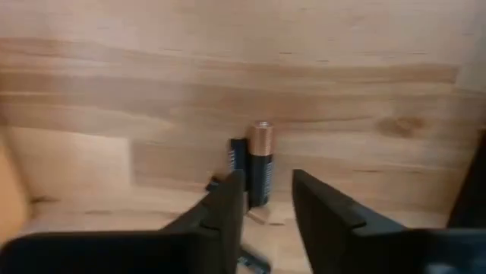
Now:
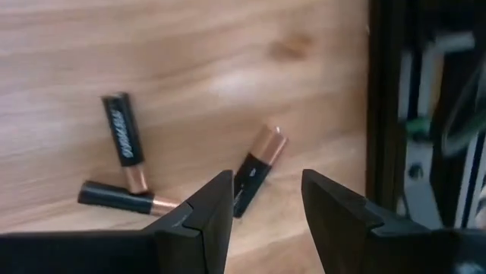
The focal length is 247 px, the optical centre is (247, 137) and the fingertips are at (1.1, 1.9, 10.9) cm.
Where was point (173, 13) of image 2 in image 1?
[314, 80]
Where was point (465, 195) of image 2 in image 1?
out of view
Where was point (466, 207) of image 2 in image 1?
out of view
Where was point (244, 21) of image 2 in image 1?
[368, 97]
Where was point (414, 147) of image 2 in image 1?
out of view
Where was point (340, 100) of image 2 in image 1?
[433, 180]
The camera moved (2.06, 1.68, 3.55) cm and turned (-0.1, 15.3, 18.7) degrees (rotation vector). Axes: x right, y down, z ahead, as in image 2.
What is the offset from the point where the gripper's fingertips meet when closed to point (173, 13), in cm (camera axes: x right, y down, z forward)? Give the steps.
Match in image 1: (314, 80)
Lens distortion: small
With the camera's turn undone = (314, 80) rotated by (0.1, -15.3, -18.7) degrees = (227, 74)
Disparity in y = 74 - 13 = 61 px
Pixels from centre = 74 - 137 = -63 px
Depth = (focal length * move down - pixels from centre * move ahead) / disparity = (247 * 1.68 - (-63) * 3.55) / 61 = (414.96 - (-223.65)) / 61 = 638.61 / 61 = 10.5 cm
Right of the camera = (x - centre x) * depth / focal length = (173 - 247) * 10.5 / 247 = -3.1 cm
Down from the camera = (y - centre y) * depth / focal length = (13 - 137) * 10.5 / 247 = -5.3 cm
From the fingertips = (right, down, depth) - fingertips = (-3.1, -5.3, 10.5) - (1.1, 1.9, 10.9) = (-4.2, -7.2, -0.4) cm
Would closing now pinch that exact spot? no
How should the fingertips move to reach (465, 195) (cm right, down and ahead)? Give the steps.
Match in image 1: out of view, so can't triangulate
Estimated depth ~ 15.8 cm
Right of the camera ~ 14.1 cm
Down from the camera ~ 3.8 cm
From the fingertips = (right, down, depth) - fingertips = (14.1, 3.8, 15.8) - (1.1, 1.9, 10.9) = (13.0, 1.9, 4.9) cm
Would closing now pinch that exact spot? no
